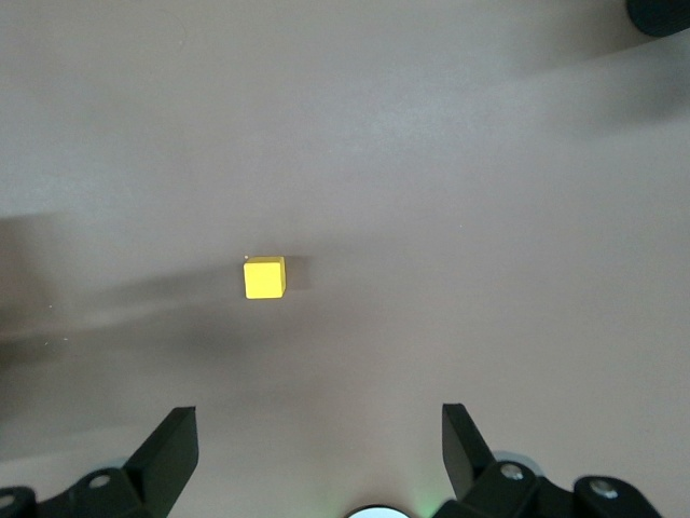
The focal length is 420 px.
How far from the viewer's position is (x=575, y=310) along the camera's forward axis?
24.22 inches

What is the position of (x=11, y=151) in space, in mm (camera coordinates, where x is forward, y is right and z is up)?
(579, -471, 153)

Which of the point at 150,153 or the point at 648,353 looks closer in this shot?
the point at 150,153

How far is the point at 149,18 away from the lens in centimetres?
54.4

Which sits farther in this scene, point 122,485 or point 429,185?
point 429,185

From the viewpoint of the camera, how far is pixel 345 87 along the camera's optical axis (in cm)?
55.8

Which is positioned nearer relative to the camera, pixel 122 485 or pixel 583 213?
pixel 122 485

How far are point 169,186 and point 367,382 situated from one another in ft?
1.344

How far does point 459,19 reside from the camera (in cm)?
53.9

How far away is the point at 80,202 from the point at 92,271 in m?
0.101

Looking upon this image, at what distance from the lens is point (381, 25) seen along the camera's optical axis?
542 mm

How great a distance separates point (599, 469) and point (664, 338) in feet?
0.776

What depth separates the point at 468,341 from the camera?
62.7 cm

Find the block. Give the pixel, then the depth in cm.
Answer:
(264, 276), 55.3 cm

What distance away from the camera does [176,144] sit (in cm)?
57.5

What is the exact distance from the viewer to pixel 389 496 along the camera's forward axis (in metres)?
0.683

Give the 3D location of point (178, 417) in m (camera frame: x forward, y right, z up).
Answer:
(0.143, -0.058, -0.054)

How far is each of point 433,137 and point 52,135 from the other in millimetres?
529
